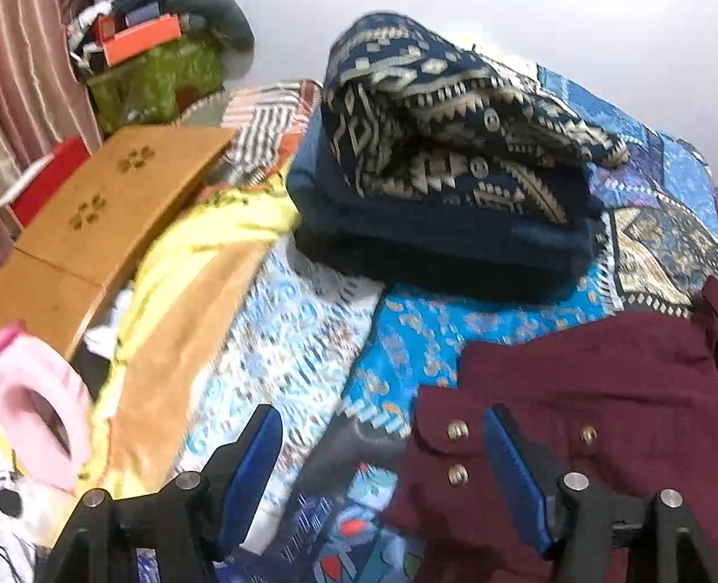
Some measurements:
**Question:** Where along the depth axis is the wooden lap table seen at (99,208), counting from the camera (metres)?
**Answer:** About 0.437 m

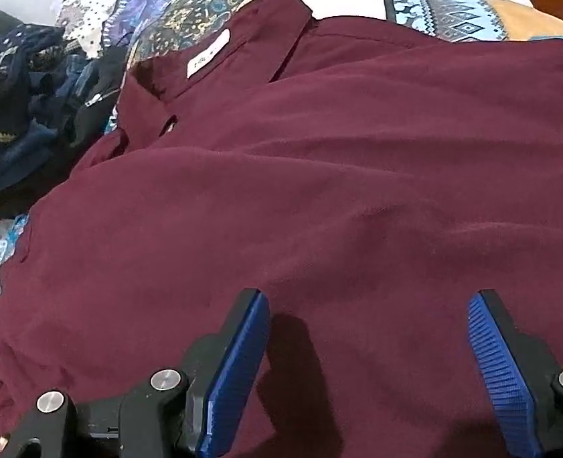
**Question:** Where along the depth axis is the large maroon shirt seen at (351,170), counting from the camera (metres)?
**Answer:** About 0.160 m

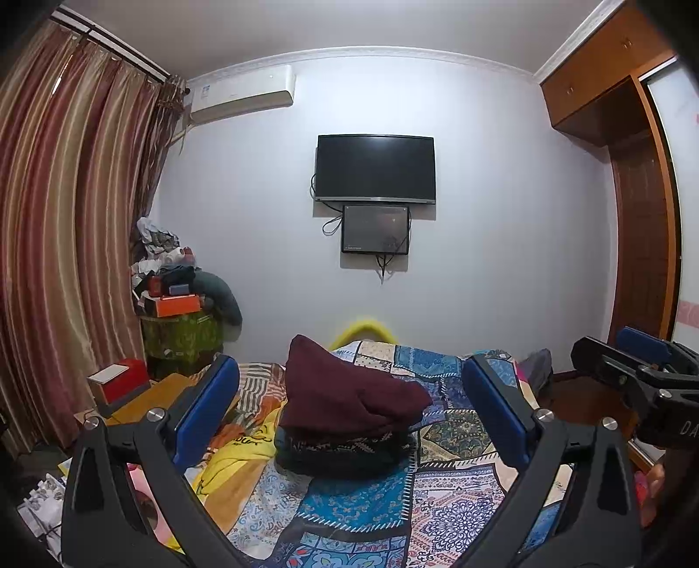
**Question:** Where along the depth axis is the patchwork bedspread seen at (363,503), counting from the camera (metres)?
**Answer:** About 0.396 m

